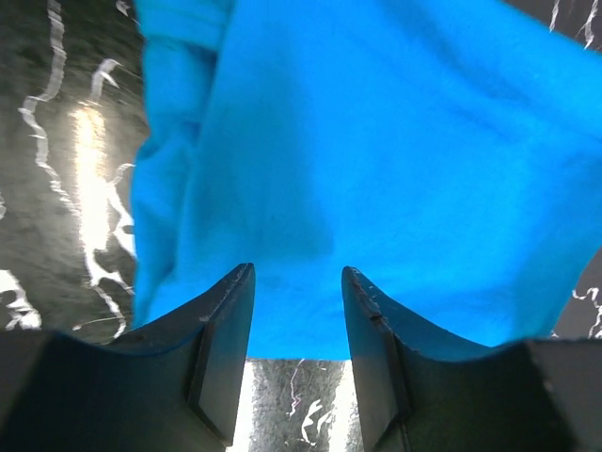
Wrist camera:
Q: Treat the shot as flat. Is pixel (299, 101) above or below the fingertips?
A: above
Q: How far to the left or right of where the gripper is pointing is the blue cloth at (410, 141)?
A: right by 4.7 cm
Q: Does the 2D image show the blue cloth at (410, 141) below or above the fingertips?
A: above
